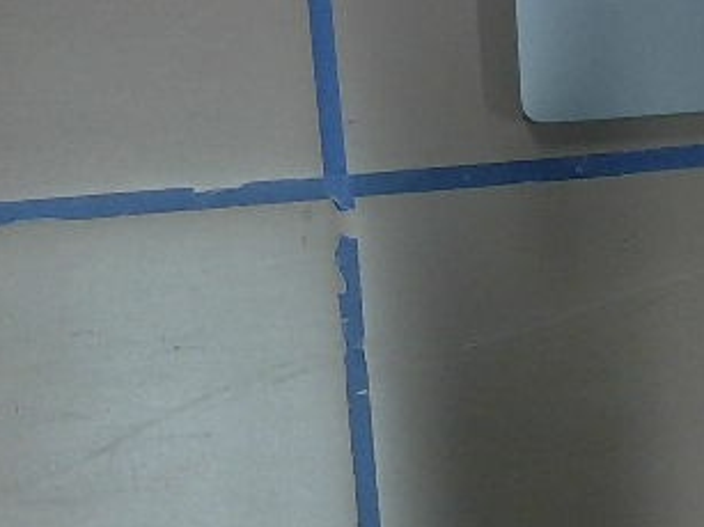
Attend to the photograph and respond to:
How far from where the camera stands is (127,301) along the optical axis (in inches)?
18.59

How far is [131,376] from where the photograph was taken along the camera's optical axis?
47.5cm

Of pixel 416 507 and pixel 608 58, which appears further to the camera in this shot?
pixel 416 507

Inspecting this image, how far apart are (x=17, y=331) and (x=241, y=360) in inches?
3.94

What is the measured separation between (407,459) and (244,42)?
0.643ft

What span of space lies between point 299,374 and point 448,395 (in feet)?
0.219

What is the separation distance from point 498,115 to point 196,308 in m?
0.157

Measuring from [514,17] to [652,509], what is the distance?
8.91 inches

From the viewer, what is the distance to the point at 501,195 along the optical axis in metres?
0.461

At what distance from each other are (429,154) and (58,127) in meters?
0.161

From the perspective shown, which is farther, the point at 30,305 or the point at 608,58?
the point at 30,305

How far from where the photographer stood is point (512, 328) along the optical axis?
0.466 metres

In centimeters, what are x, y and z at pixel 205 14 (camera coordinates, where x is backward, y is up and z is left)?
(-45.9, 10.6, 6.2)

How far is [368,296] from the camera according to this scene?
467mm

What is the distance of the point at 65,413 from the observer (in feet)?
1.569

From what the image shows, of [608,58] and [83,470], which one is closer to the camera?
[608,58]

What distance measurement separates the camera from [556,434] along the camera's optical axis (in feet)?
1.542

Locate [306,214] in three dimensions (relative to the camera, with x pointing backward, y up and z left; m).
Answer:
(-0.465, 0.021, 0.020)

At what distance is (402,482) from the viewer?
1.558 feet

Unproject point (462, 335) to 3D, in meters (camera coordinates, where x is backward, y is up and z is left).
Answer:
(-0.467, -0.032, -0.049)

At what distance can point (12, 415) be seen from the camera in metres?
0.479
